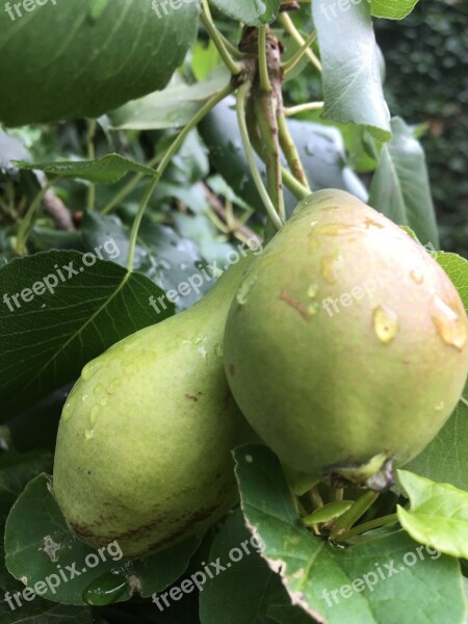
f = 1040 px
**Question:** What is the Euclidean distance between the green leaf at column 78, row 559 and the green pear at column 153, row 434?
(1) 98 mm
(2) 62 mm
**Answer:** (2) 62 mm

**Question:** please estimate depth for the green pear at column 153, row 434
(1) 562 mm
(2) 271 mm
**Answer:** (2) 271 mm

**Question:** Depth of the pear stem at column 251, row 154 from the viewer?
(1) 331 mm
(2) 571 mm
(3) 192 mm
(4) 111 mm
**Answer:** (1) 331 mm

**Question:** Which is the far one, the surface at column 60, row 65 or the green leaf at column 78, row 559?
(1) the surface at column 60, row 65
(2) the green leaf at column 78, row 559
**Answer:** (2) the green leaf at column 78, row 559

